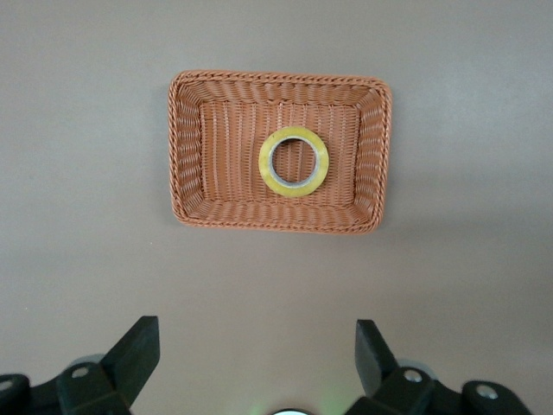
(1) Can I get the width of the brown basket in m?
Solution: 0.242
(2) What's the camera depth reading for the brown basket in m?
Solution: 0.574
